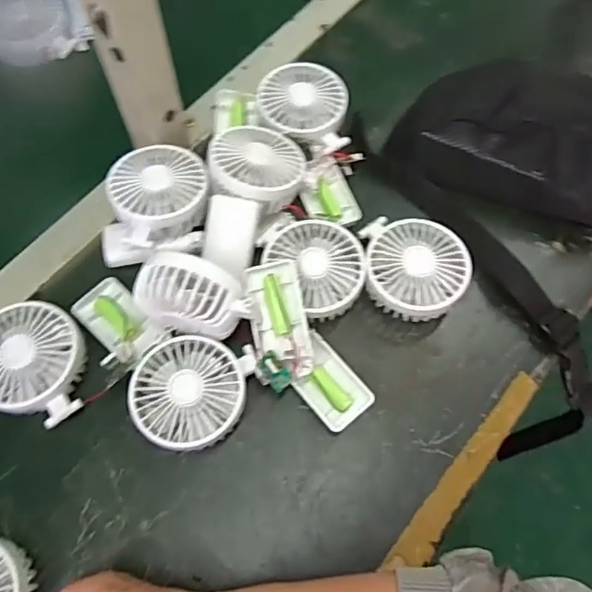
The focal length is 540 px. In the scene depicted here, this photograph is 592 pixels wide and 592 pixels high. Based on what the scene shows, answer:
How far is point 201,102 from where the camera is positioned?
0.579 meters

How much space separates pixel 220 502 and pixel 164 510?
0.044m

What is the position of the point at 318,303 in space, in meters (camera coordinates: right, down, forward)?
(0.019, 0.006, 0.452)

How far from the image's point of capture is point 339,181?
0.533 meters

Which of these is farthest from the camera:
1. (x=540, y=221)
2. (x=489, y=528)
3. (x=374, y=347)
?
(x=489, y=528)

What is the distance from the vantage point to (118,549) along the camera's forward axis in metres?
0.409

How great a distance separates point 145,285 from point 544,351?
0.344 meters

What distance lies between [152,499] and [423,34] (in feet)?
1.837

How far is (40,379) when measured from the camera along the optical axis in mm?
433

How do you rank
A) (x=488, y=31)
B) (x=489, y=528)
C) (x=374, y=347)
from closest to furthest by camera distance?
(x=374, y=347) < (x=488, y=31) < (x=489, y=528)

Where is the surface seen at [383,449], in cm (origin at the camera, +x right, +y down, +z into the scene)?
(7.1, 12.5, 43.7)

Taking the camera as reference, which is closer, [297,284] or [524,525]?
[297,284]

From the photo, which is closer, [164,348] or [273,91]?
[164,348]

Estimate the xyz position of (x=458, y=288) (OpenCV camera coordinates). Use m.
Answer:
(0.137, -0.007, 0.455)

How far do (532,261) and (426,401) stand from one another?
0.172 meters

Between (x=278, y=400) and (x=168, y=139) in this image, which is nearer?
(x=278, y=400)

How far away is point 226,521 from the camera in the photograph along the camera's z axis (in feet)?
1.368

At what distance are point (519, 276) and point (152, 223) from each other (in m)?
0.326

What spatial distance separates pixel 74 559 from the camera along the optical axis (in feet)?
1.334

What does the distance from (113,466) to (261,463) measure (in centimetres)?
11.9

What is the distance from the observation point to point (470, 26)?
61.2 cm

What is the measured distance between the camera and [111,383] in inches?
16.65

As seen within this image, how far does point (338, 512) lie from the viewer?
41.7 centimetres
